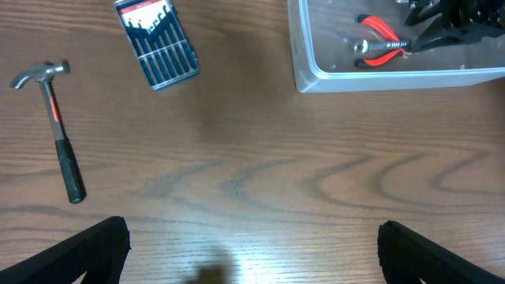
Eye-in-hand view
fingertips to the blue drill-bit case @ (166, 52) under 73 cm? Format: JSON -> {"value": true}
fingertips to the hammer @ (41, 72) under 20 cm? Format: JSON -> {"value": false}
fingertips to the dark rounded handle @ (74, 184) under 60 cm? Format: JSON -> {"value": true}
